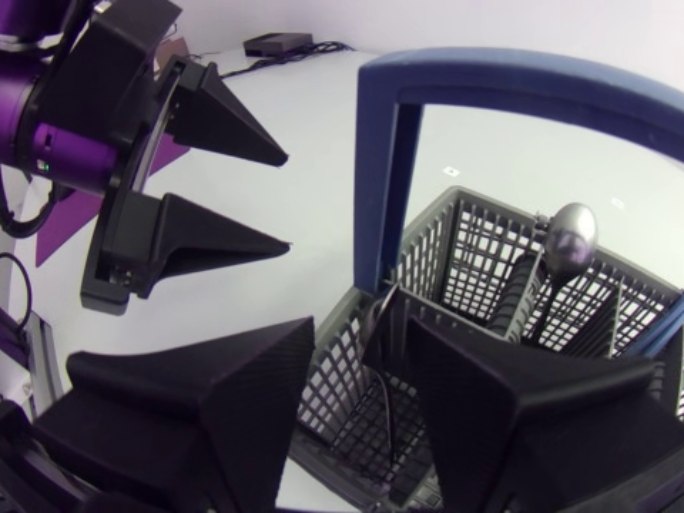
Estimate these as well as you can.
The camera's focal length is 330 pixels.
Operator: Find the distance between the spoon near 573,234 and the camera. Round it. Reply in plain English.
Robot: From where the picture was taken, the spoon near 573,234 is about 13cm away.
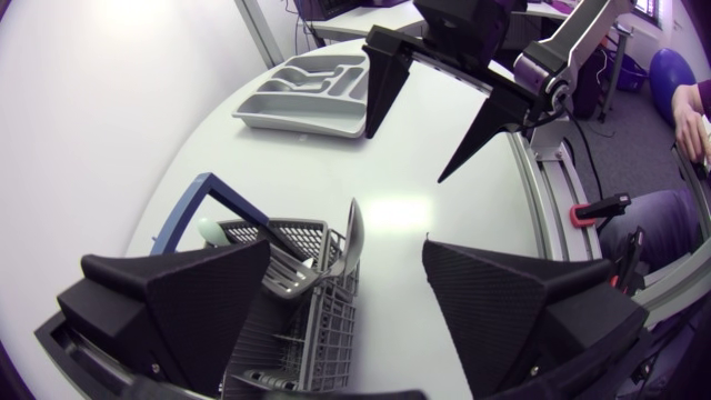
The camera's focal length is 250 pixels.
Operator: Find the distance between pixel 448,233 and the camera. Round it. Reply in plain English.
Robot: From where the picture was taken, pixel 448,233 is about 30cm away.
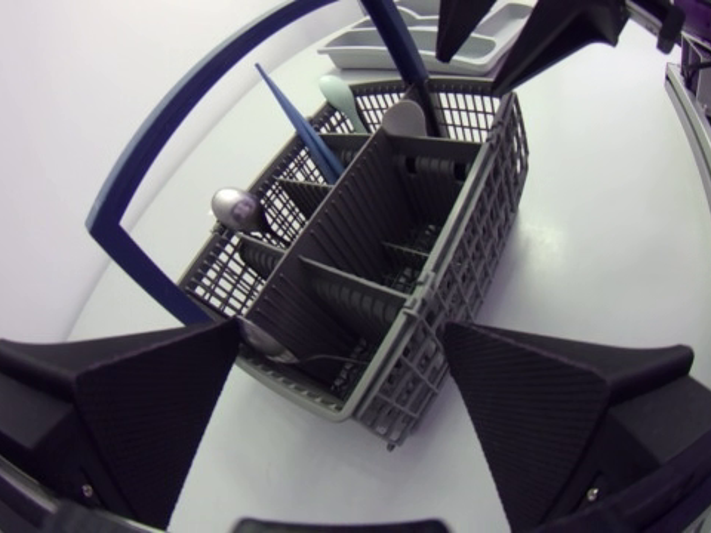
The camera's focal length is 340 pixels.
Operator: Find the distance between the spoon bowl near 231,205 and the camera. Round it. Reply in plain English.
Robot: From where the picture was taken, the spoon bowl near 231,205 is about 21cm away.
